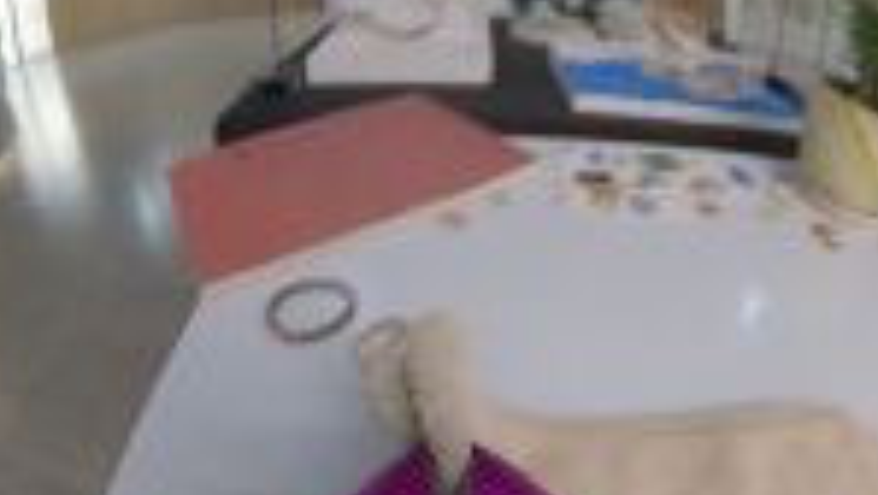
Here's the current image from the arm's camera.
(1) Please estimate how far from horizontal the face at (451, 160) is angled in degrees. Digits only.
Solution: 2
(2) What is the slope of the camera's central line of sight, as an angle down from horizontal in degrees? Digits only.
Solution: 36
